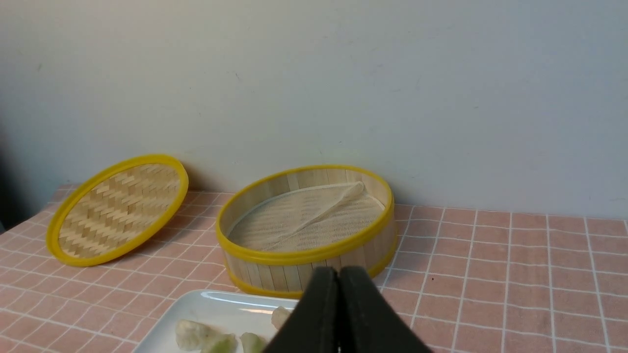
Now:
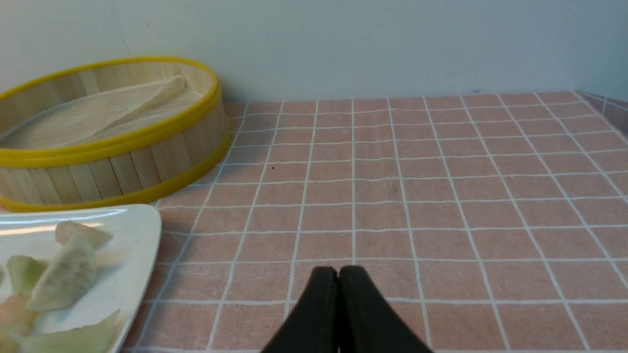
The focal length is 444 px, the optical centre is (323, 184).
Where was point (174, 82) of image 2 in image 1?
[355, 188]
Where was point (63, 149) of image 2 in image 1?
[282, 254]
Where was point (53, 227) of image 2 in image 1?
[270, 312]
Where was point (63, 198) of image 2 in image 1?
[276, 286]
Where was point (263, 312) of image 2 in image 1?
out of view
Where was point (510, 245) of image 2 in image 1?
out of view
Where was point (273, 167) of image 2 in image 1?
[432, 278]
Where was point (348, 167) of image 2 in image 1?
[502, 289]
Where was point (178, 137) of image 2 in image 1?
[360, 249]
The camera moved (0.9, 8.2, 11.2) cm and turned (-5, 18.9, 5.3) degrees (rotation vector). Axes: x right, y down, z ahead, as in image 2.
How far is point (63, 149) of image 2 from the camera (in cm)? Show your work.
In image 1: (282, 254)
Lens distortion: small
Corrected for the turn = (282, 254) rotated by (5, -18.9, -5.3) degrees = (131, 230)
Disparity in y = 230 - 149 = 81 px
Pixels from centre = 230 - 184 = 46 px
Depth = (focal length * move down - pixels from centre * move ahead) / disparity = (444 * 8.2 - 46 * 11.2) / 81 = (3640.8 - 515.2) / 81 = 3125.6 / 81 = 38.6 cm
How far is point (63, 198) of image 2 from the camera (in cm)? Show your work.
In image 1: (276, 286)
Lens distortion: small
Corrected for the turn = (276, 286) rotated by (5, -18.9, -5.3) degrees = (128, 264)
Disparity in y = 264 - 198 = 66 px
Pixels from centre = 264 - 184 = 80 px
Depth = (focal length * move down - pixels from centre * move ahead) / disparity = (444 * 8.2 - 80 * 11.2) / 66 = (3640.8 - 896) / 66 = 2744.8 / 66 = 41.6 cm
